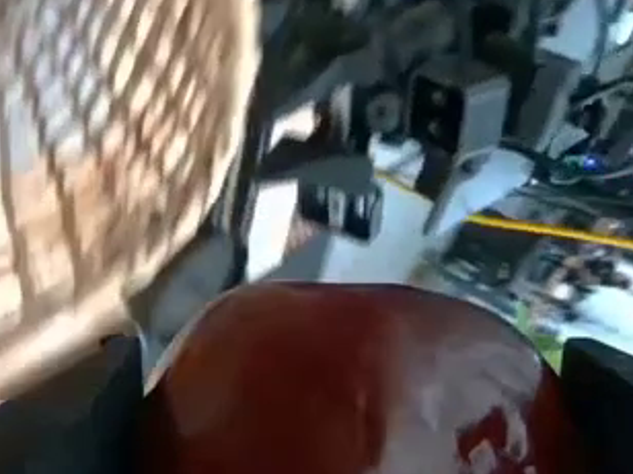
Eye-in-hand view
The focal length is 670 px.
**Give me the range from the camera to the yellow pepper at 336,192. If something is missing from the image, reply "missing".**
missing

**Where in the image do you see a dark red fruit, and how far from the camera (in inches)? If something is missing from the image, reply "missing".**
356,450, 3.2 inches

